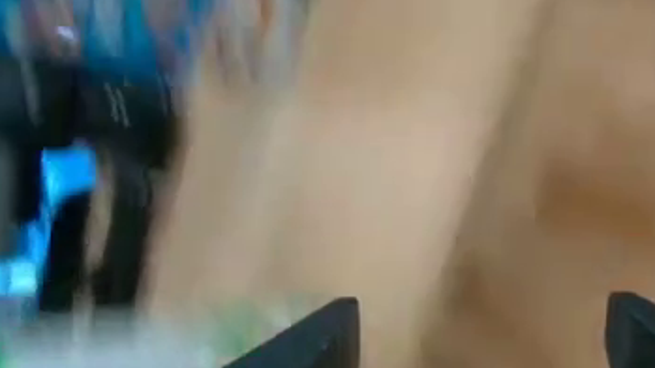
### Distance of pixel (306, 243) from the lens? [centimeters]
I'd say 27.8 centimeters.

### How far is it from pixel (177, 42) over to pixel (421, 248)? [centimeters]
Roughly 13.1 centimeters.

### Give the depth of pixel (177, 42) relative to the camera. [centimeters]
I'd say 26.3 centimeters.

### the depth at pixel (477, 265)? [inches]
Depth: 15.1 inches.

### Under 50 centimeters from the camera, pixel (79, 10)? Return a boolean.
true

